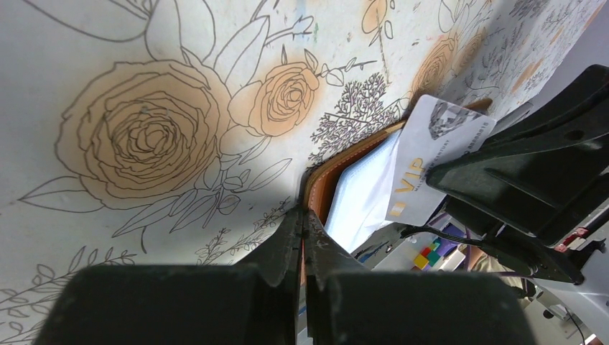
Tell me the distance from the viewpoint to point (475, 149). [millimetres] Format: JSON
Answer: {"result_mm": 188}
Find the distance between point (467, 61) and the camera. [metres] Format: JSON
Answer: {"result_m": 0.193}
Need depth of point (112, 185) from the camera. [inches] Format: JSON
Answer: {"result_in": 2.9}
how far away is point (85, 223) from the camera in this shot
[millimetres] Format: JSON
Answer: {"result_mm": 75}
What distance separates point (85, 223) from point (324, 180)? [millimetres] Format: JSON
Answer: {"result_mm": 93}
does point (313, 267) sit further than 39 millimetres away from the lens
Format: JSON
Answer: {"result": true}
